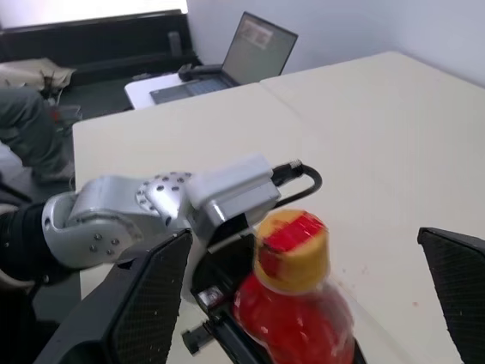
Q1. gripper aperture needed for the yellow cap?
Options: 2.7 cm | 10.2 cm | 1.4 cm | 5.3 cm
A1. 2.7 cm

